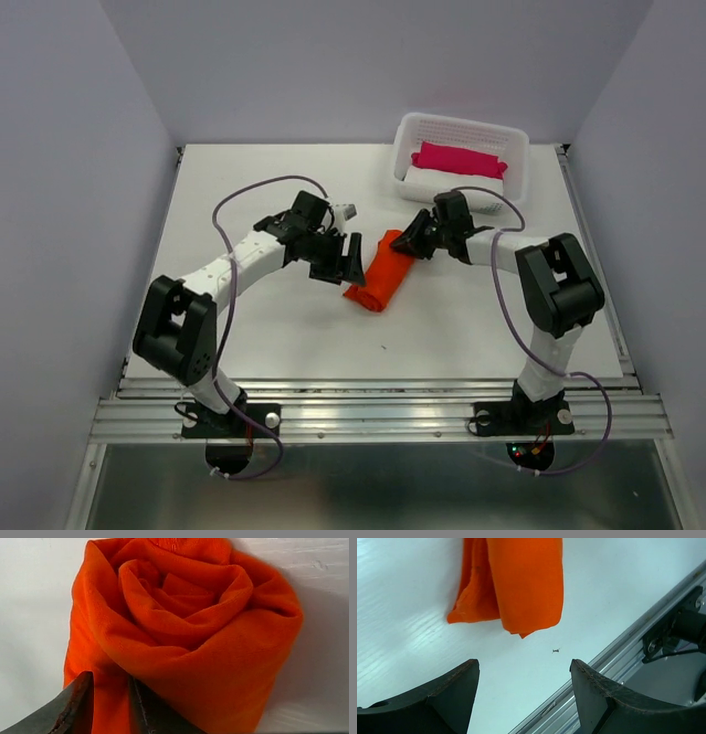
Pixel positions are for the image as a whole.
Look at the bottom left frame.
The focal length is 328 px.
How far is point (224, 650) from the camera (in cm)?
10.6
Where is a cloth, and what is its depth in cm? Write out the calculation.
Pixel: (111, 682)
Endpoints: (69, 643), (256, 726)
Size in pixels = √((256 − 69)² + (726 − 643)²) = 205 px
Real size ≈ 9.1 cm
Distance = focal length × real size / size in pixels = 328 × 9.1 / 205 = 14.6 cm
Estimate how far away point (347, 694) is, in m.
0.115
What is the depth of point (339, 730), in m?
0.121
